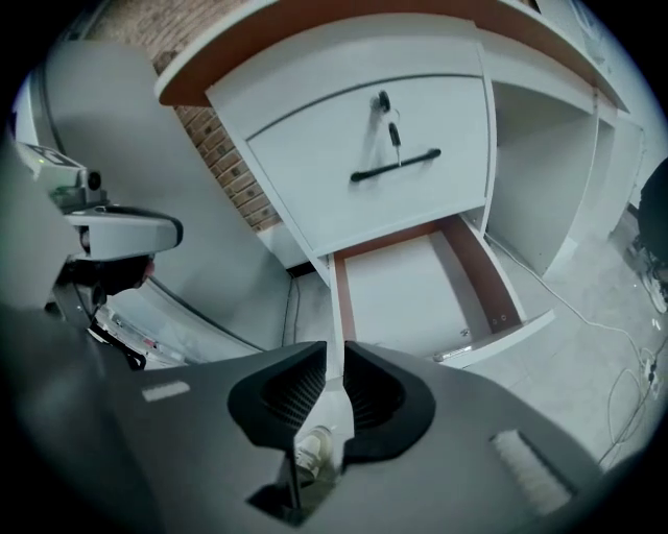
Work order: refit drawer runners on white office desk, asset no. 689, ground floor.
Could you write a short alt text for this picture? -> A fisheye view from a gripper facing a white desk cabinet with its lower drawer pulled out.
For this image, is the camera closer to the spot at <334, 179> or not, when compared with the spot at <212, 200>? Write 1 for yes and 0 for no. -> 1
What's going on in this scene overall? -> A gripper with black fingers is positioned in front of a white desk cabinet whose lower drawer is pulled open and looks mostly empty. A key hangs from the lock of the drawer above it, and a brick-patterned surface shows behind the desk. White cables run across the pale floor on the right.
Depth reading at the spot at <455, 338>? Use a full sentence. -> In camera coordinates, the spot at <455, 338> has a depth of 0.246 meters.
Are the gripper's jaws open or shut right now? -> The two black jaws look nearly closed, with only a narrow gap between their tips.
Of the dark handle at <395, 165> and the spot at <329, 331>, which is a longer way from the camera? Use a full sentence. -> Given the dark handle at <395, 165> and the spot at <329, 331>, the farther one from the lens is the spot at <329, 331>.
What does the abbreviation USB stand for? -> Universal Serial Bus
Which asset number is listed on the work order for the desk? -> The work order lists asset number 689.
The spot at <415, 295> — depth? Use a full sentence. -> Looking through the camera, the spot at <415, 295> is about 0.317 meters away.
